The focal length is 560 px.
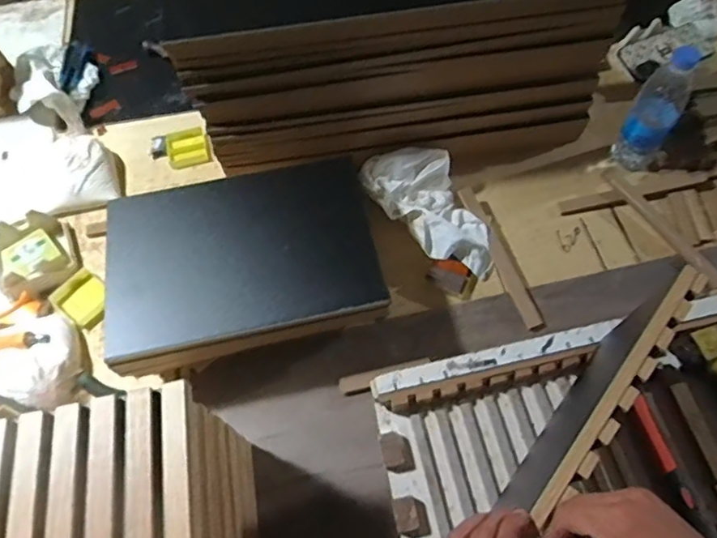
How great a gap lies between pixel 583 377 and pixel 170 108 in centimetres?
83.4

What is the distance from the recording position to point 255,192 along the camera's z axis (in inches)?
29.71

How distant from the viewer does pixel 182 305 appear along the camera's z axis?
699mm

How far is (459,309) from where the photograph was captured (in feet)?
2.593

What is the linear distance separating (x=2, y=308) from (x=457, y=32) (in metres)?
0.749

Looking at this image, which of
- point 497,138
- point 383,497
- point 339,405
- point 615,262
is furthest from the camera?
point 497,138

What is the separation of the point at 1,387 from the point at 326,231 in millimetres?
469

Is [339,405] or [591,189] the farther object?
[591,189]

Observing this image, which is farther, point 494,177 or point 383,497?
point 494,177

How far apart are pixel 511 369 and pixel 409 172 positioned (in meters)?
0.337

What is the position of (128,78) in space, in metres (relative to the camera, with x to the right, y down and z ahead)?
(-0.418, -0.347, 1.032)

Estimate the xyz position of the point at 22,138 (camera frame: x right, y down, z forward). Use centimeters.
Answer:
(-57.4, -22.3, 98.0)

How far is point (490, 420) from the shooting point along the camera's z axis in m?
0.699

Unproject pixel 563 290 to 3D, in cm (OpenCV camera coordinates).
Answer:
(29.1, 3.0, 79.1)

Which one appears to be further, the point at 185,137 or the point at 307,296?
the point at 185,137

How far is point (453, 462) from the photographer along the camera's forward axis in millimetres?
682

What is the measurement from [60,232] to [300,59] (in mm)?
464

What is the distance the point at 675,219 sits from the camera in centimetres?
83.7

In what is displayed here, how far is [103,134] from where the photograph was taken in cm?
98.4

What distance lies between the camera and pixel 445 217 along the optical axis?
835 mm

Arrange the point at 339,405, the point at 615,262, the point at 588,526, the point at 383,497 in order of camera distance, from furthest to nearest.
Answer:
the point at 615,262
the point at 339,405
the point at 383,497
the point at 588,526

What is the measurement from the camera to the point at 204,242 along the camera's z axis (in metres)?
0.729

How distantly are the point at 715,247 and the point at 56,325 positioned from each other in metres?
0.953
